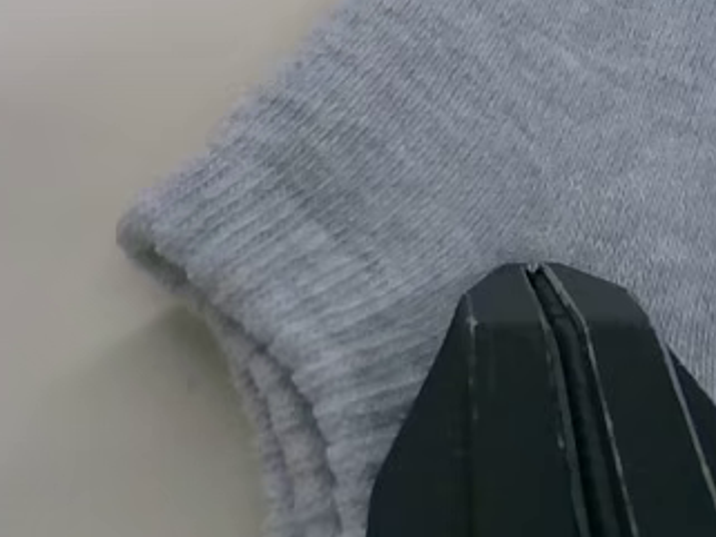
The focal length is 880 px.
Q: Checking: how far is point <306, 208> from point <623, 446>?
[1] 2.2 centimeters
[2] 0.6 centimeters
[3] 4.1 centimeters
[4] 1.1 centimeters
A: 3
Q: Can you see whether point <469, 76> or point <623, 446> is farther from the camera?
[1] point <623, 446>
[2] point <469, 76>
A: 2
Q: So how far is point <409, 83> from point <386, 259>, in centimetres?
A: 2.1 centimeters
